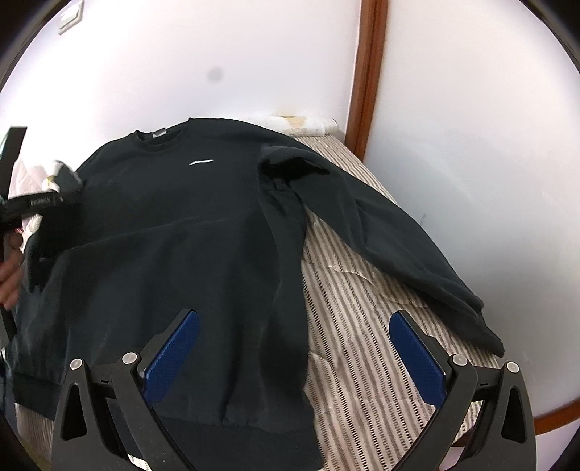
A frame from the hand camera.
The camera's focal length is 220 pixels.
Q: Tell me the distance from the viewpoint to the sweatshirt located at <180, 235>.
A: about 9.8 in
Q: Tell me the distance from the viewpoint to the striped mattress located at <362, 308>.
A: about 8.2 in
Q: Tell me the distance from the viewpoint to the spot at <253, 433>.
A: about 4.8 in
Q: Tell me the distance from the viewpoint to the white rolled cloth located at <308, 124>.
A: about 20.3 in
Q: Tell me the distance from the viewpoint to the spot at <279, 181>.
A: about 12.0 in
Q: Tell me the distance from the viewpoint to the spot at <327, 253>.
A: about 10.1 in
